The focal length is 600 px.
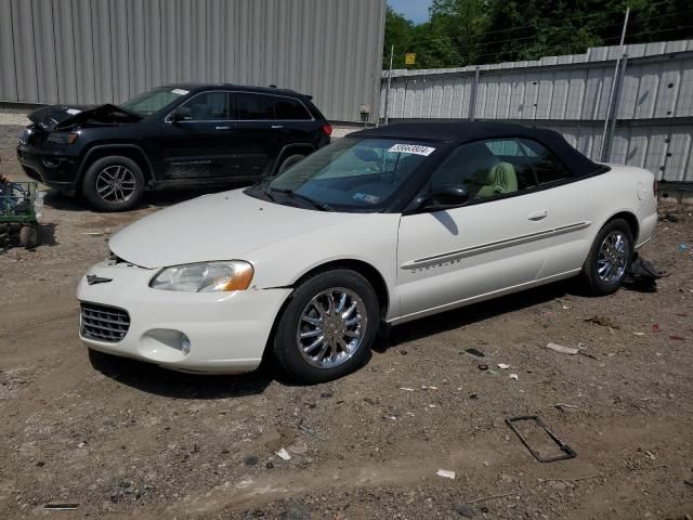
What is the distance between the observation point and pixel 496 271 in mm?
4391

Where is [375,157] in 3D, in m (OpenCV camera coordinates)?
(0.22, -0.77, 4.54)

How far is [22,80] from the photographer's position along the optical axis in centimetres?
1158

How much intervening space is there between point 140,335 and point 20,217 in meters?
3.84

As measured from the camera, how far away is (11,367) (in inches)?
150

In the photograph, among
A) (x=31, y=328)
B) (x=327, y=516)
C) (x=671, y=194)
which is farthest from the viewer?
(x=671, y=194)

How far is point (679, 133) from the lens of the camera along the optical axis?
884 centimetres

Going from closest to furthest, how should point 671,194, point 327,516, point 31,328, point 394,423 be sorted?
point 327,516
point 394,423
point 31,328
point 671,194

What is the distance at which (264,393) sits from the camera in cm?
354

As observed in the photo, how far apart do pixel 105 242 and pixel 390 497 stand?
539 centimetres

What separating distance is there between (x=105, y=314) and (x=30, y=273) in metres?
2.83

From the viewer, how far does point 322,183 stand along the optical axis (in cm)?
440

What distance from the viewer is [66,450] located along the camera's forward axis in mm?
2959

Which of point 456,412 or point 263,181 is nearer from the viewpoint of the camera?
point 456,412

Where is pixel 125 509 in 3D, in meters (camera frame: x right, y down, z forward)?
(-0.94, 1.06, 2.55)

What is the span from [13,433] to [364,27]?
13.8 m

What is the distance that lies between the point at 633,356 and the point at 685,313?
1337 mm

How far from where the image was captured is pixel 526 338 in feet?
14.8

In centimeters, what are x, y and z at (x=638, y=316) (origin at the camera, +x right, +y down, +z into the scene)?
(246, 48, 506)

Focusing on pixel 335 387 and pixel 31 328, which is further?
pixel 31 328

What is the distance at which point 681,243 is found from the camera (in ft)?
25.0

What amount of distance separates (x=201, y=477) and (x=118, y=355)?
3.45 ft

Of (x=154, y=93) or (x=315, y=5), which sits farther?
(x=315, y=5)
